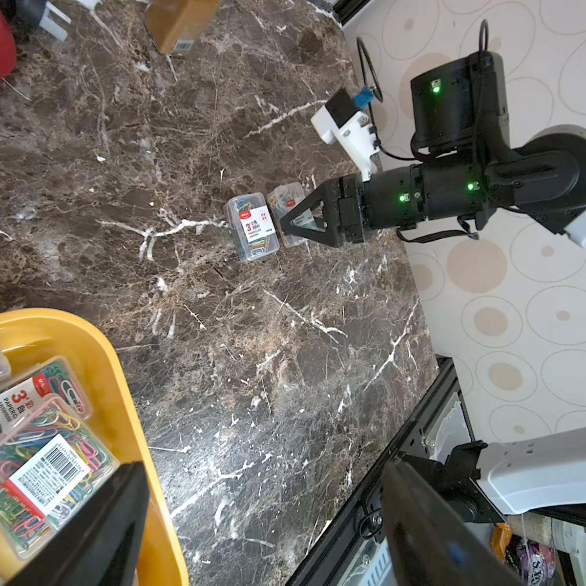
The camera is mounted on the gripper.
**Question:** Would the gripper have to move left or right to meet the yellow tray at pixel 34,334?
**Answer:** Left

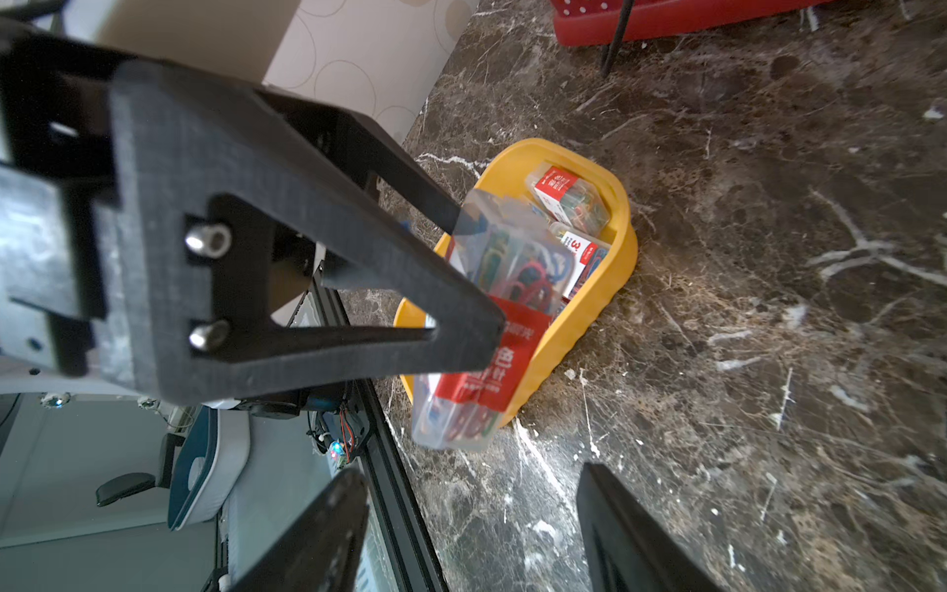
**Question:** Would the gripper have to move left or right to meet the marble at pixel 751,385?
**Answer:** Right

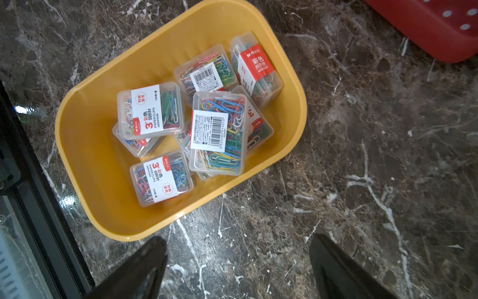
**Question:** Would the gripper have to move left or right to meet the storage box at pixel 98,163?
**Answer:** Left

